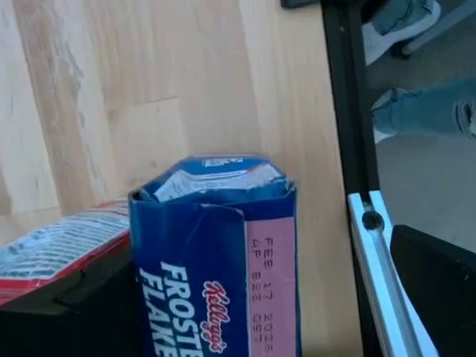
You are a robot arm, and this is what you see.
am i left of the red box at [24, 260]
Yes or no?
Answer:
No.
